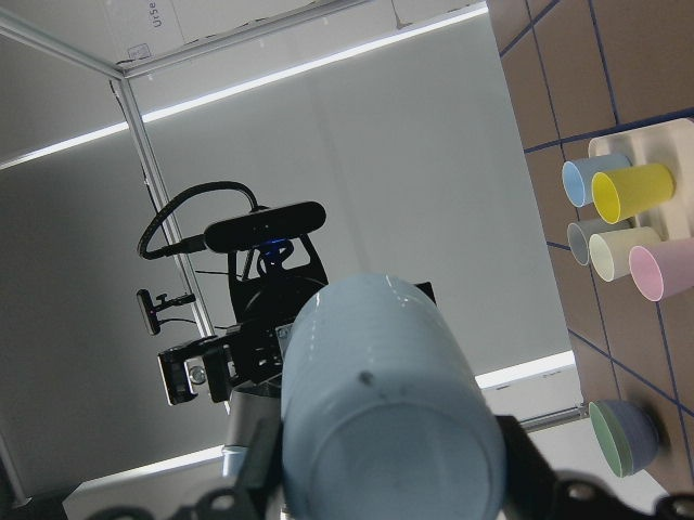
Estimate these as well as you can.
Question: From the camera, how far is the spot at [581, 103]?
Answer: 88.5cm.

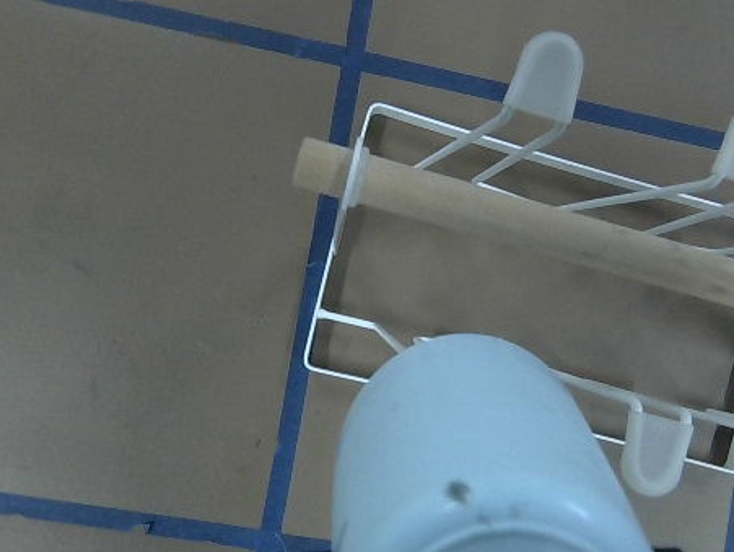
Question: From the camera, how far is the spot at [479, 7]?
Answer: 38.1cm.

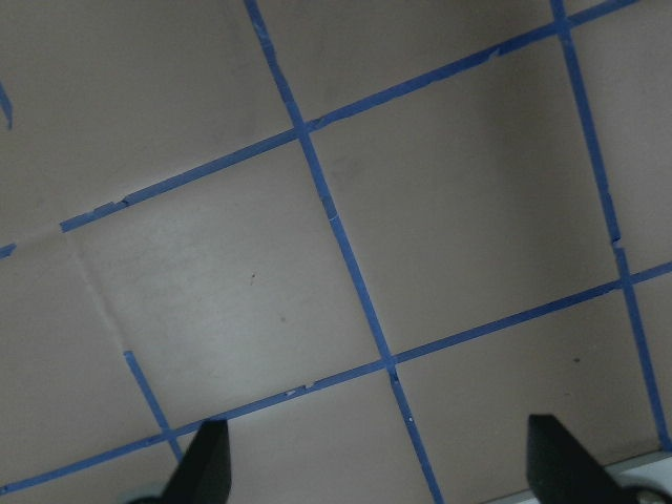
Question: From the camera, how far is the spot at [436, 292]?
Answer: 47.0cm.

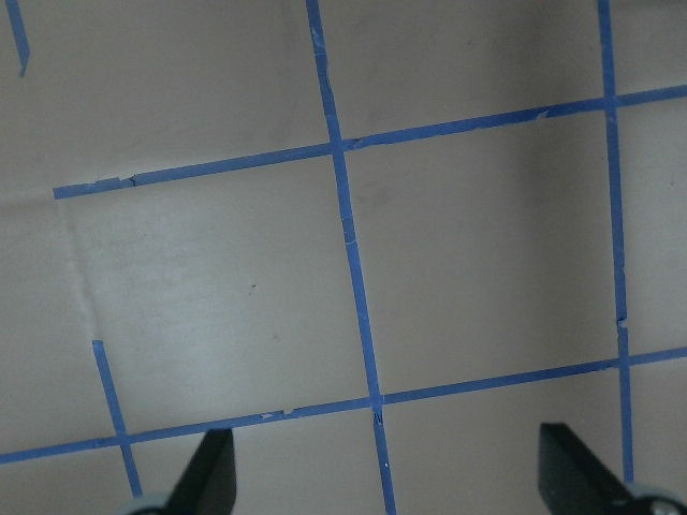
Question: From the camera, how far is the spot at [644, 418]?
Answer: 48.4cm.

